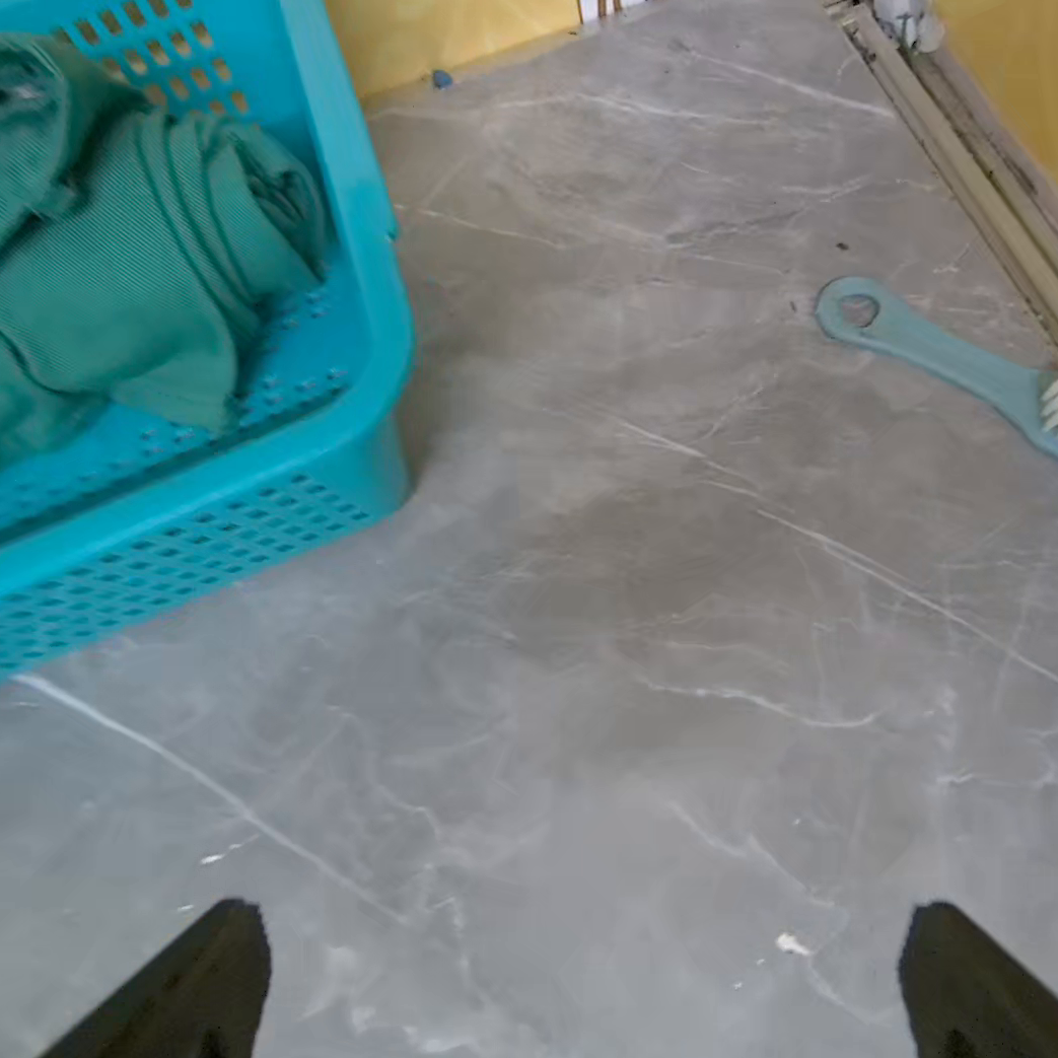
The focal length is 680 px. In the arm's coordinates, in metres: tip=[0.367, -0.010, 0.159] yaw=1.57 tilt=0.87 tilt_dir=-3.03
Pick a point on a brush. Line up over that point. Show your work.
Brush: pixel (1052, 398)
Spot straight below the gripper: (618, 886)
Offset right in the picture ≈ 0.173 m
Offset up in the picture ≈ 0.164 m
Picture right, in the arm's axes = (cos(yaw), sin(yaw)) = (cos(1.57), sin(1.57)) = (0.001, 1.000)
Picture up, in the arm's axes = (-sin(yaw), cos(yaw)) = (-1.000, 0.001)
Move = offset right × picture right + offset up × picture up = 0.173 × (0.001, 1.000) + 0.164 × (-1.000, 0.001) = (-0.164, 0.173) m
Target = tip + move = (0.367, -0.010) + (-0.164, 0.173) = (0.203, 0.163) m
Length of the move = √((-0.164)² + 0.173²) = 0.238 m
Lined up before the move (within 0.02 m)? 0.238 ≥ 0.02, so no
